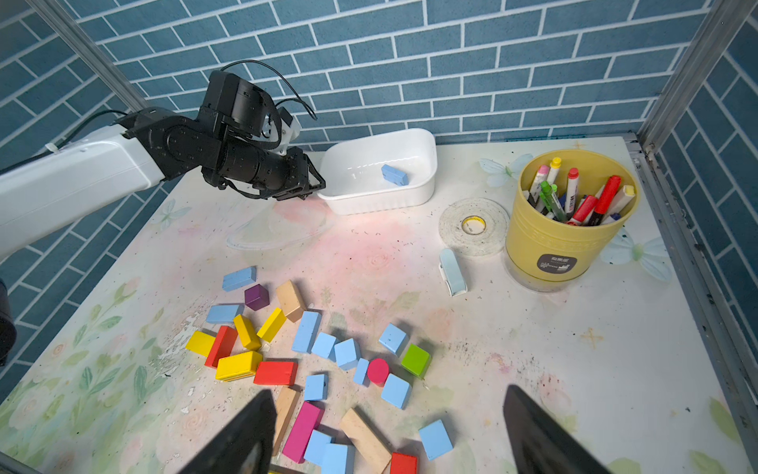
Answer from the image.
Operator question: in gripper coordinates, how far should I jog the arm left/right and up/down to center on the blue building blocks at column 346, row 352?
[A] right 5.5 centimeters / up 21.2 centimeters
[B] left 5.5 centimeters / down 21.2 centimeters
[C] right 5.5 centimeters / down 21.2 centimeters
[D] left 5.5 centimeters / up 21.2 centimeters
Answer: B
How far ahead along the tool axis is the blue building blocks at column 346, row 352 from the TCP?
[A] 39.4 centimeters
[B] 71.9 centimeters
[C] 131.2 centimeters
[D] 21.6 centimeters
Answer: D
